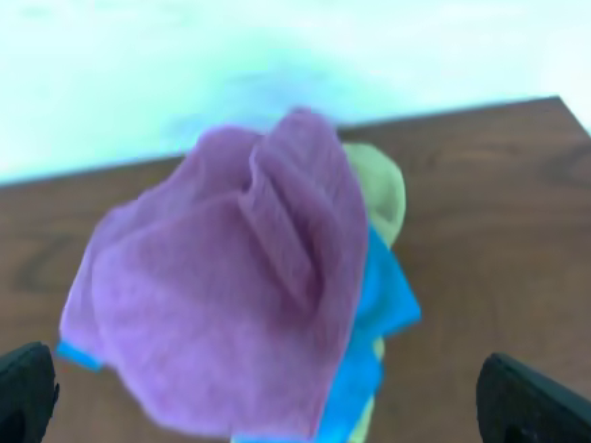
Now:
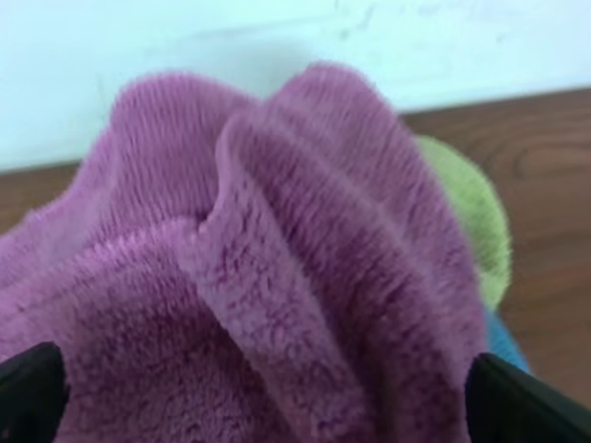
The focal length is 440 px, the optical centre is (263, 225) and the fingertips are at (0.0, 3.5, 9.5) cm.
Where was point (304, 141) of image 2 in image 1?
[287, 156]
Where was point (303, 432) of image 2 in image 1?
[284, 279]
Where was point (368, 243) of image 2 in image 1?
[312, 201]
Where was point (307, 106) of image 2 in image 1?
[291, 136]
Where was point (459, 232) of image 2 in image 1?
[360, 199]
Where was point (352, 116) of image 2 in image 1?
[314, 141]
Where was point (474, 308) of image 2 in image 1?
[361, 232]
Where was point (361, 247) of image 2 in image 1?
[309, 202]
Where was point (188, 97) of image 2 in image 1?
[234, 138]
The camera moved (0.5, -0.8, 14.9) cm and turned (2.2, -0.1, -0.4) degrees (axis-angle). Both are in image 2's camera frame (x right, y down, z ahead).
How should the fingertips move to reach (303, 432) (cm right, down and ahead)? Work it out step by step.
Same point in image 1: (284, 279)
Lens distortion: small
Without the rotation = (284, 279) rotated by (-2.2, 0.1, 0.4) degrees = (284, 296)
Shift in y = 296 − 432 = -136 px
Pixels from centre = 296 − 225 = 71 px
Depth = (focal length × move down − pixels from centre × move ahead) ÷ shift = (440 × (-0.8) − 71 × 14.9) ÷ (-136) = (-352 − 1057.9) ÷ (-136) = -1409.9 ÷ (-136) = 10.4 cm
Right of the camera = (x − centre x) × depth ÷ focal length = (303 − 263) × 10.4 ÷ 440 = 0.9 cm
Down from the camera = (y − centre y) × depth ÷ focal length = (432 − 225) × 10.4 ÷ 440 = 4.9 cm
From the fingertips = (right, down, depth) − fingertips = (0.9, 4.9, 10.4) − (0.0, 3.5, 9.5) = (0.9, 1.4, 0.9) cm
Between the fingers? maybe
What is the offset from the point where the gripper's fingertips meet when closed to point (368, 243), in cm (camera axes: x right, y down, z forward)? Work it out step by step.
Same point in image 1: (312, 201)
Lens distortion: small
Without the rotation = (312, 201) rotated by (-2.2, 0.1, 0.4) degrees = (313, 218)
Shift in x = 313 − 368 = -55 px
Pixels from centre = 313 − 263 = 50 px
Depth = (focal length × move right − pixels from centre × move ahead) ÷ shift = (440 × 0.5 − 50 × 14.9) ÷ (-55) = (220 − 745) ÷ (-55) = -525 ÷ (-55) = 9.5 cm
Right of the camera = (x − centre x) × depth ÷ focal length = (368 − 263) × 9.5 ÷ 440 = 2.3 cm
Down from the camera = (y − centre y) × depth ÷ focal length = (243 − 225) × 9.5 ÷ 440 = 0.4 cm
From the fingertips = (right, down, depth) − fingertips = (2.3, 0.4, 9.5) − (0.0, 3.5, 9.5) = (2.3, -3.1, 0.0) cm
Between the fingers? no
